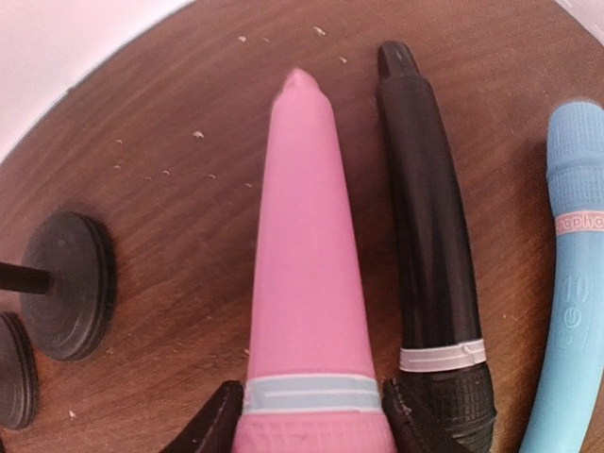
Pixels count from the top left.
To push the blue handheld at pixel (576,318) away from the pink microphone at pixel (311,401), should I put my hand on the left or right side of the blue handheld at pixel (576,318), as seen from the camera?

Left.

If the gripper slid straight sideways into the blue handheld at pixel (576,318), which side of the blue handheld at pixel (576,318), as the camera sees it, would take the hit, left or right?

Left.

